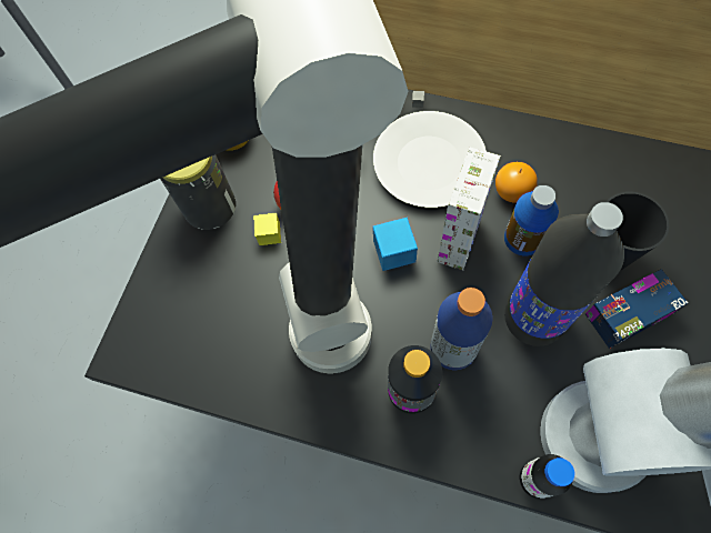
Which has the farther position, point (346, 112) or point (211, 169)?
point (211, 169)

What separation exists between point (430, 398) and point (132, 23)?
1779mm

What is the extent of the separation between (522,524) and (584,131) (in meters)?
0.877

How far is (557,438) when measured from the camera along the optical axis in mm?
781

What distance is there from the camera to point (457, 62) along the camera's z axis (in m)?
1.167

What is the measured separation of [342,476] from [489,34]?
1000 mm

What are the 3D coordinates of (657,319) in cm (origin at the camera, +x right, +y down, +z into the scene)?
(40.8, 7.1, 82.6)

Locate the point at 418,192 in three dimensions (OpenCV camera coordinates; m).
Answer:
(0.099, -0.117, 0.962)

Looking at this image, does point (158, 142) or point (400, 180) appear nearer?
point (158, 142)

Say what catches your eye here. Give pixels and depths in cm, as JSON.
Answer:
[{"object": "jar", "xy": [202, 193], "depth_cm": 86.4}, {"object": "plate", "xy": [423, 157], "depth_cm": 99.3}, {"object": "box", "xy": [467, 207], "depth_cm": 75.5}]

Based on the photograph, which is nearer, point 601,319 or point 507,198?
point 601,319

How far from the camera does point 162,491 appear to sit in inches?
56.16

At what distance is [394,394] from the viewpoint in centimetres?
77.4

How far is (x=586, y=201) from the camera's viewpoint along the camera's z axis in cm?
95.3

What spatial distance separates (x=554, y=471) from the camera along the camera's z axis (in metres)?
0.688

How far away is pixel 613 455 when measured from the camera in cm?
61.5

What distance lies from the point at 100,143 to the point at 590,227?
1.513ft

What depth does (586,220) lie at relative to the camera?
615mm
